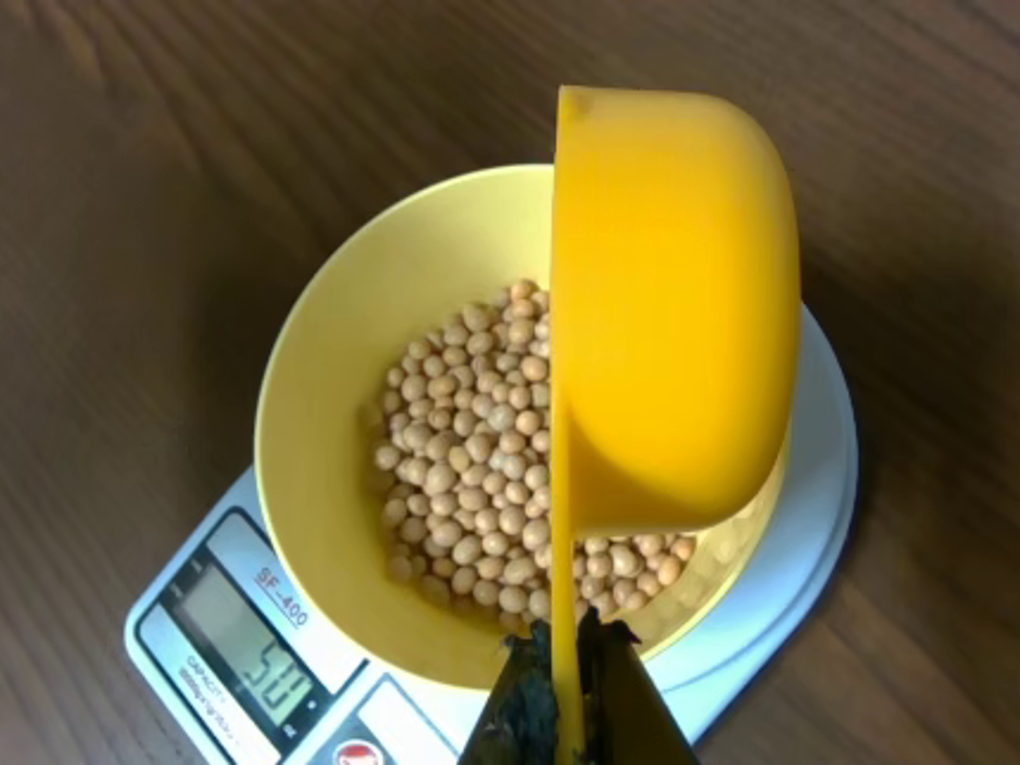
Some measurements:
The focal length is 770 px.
How far off is the bowl from whoever took this picture? (in millimetres) Use a full sentence.
Answer: The bowl has a depth from the camera of 196 millimetres.
Roughly how long would you say the bright yellow scoop is? (in millimetres) Use a full sentence.
Answer: The estimated length of the bright yellow scoop is 57 millimetres.
What's the distance from my viewpoint to the white scale? (in millimetres) Use a full sentence.
Answer: The white scale sits 221 millimetres from the camera.
At what distance from the camera does the bright yellow scoop appear? (in millimetres) Use a full sentence.
Answer: The bright yellow scoop sits 89 millimetres from the camera.
